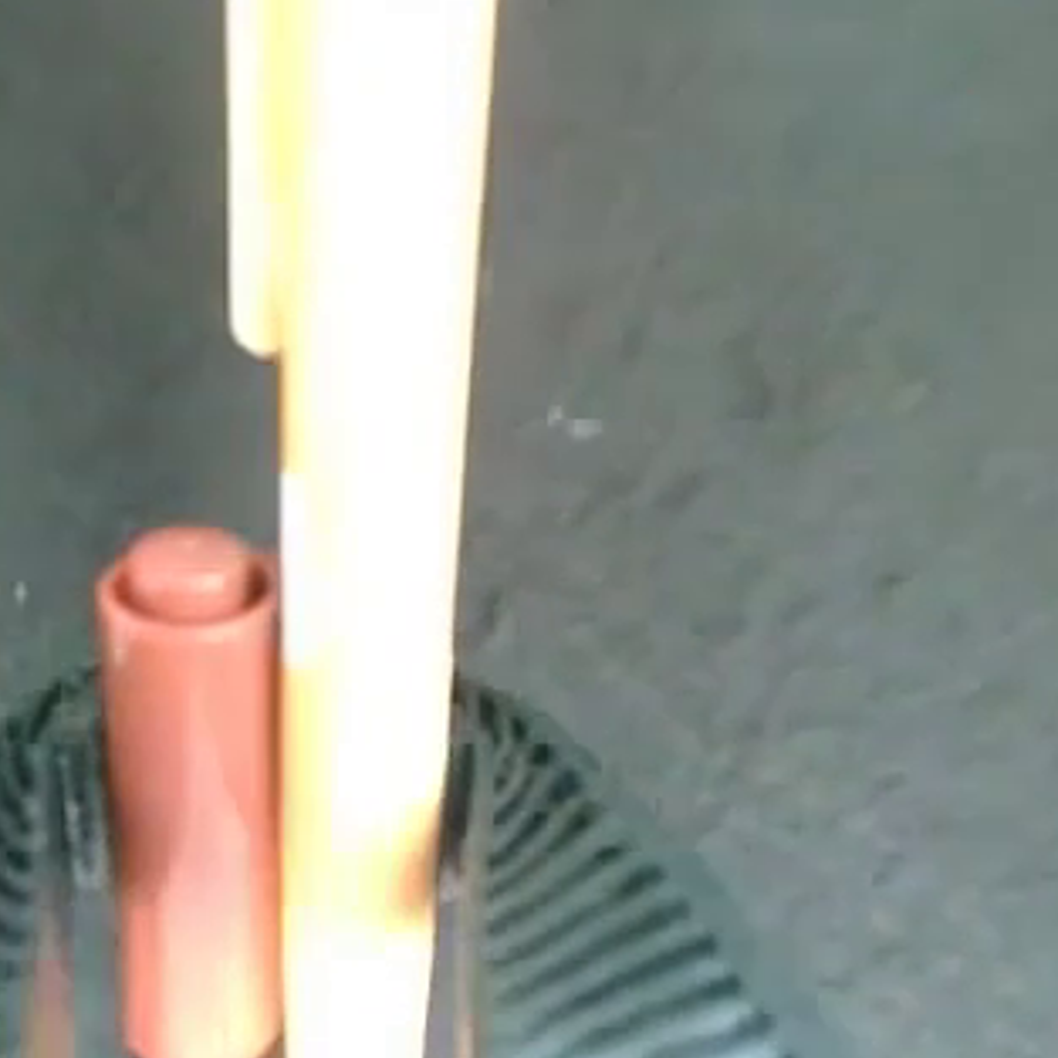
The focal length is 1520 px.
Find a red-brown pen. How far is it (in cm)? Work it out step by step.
Pixel: (184, 599)
Endpoints: (119, 906), (274, 905)
Apparent size = sqrt((274 - 119)^2 + (906 - 905)^2) = 155 px
Actual size ≈ 1.3 cm
Distance = focal length * actual size / apparent size = 1520 * 1.3 / 155 = 12.7 cm
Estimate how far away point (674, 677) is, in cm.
22.2
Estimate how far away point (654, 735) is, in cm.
22.3
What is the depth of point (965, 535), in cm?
22.5
